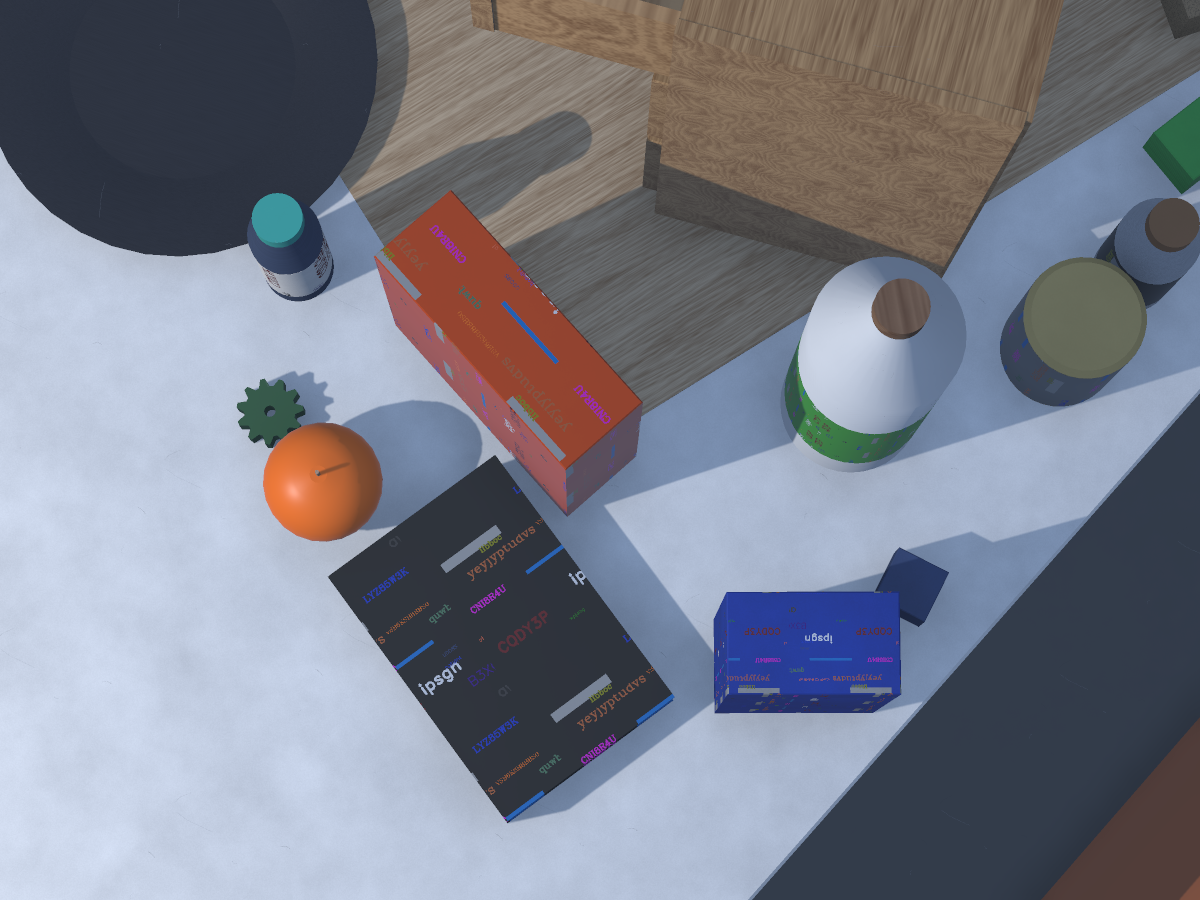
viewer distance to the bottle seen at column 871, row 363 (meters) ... 1.6
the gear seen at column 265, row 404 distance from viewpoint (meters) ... 1.9
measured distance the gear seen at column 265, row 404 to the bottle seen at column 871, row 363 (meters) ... 0.4
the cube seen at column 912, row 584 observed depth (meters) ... 1.8
